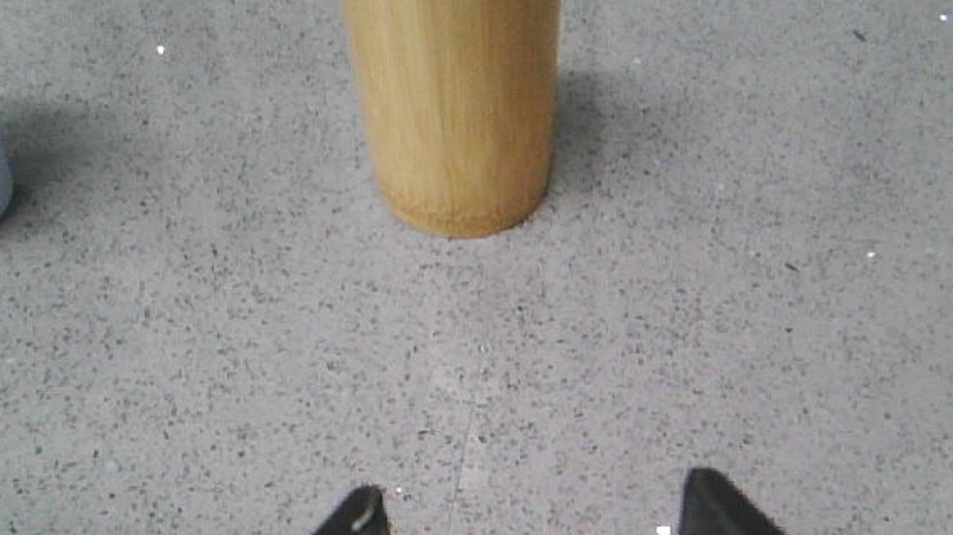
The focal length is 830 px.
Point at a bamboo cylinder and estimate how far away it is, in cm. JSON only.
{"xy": [450, 9], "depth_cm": 26.6}
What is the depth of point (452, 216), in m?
0.344
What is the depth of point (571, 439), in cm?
30.0
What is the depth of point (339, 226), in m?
0.356
